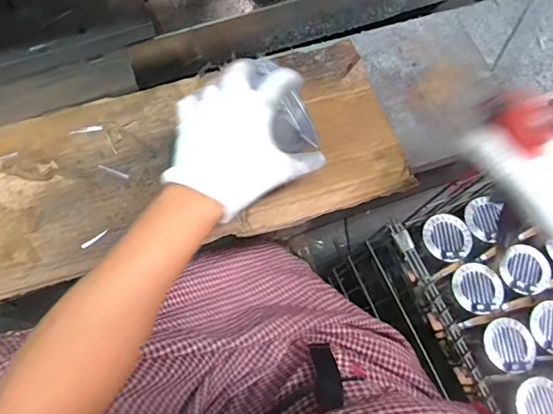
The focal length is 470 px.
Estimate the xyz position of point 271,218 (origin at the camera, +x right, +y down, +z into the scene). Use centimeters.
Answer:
(-0.6, 1.3, 51.5)

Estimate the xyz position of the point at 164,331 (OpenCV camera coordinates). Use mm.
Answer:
(-116, 129, 471)

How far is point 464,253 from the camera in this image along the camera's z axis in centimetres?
81.2

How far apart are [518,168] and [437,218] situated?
0.45m

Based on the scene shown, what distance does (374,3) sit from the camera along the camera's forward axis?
0.63 meters

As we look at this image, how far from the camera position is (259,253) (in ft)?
2.32

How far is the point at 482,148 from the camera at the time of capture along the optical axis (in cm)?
39.9

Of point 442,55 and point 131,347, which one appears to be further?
point 442,55

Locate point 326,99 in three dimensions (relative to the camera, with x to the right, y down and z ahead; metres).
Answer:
(0.058, -0.127, 0.561)

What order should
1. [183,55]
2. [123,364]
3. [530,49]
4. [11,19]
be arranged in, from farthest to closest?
1. [530,49]
2. [183,55]
3. [11,19]
4. [123,364]

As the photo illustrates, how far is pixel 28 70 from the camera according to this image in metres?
0.48

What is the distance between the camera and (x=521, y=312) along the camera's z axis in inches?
32.20

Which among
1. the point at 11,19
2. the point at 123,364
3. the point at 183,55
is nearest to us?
the point at 123,364

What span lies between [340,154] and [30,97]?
14.02 inches

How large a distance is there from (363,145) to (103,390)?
1.244ft

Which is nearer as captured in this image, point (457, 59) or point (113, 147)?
point (113, 147)

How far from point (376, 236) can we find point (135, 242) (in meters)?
0.64

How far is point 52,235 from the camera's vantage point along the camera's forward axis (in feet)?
1.60

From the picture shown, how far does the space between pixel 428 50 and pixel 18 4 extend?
478mm

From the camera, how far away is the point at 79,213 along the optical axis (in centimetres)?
50.1

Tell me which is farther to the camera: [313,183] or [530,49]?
[530,49]

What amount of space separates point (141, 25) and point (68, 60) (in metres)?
0.09

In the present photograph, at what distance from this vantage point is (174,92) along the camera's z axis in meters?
0.56
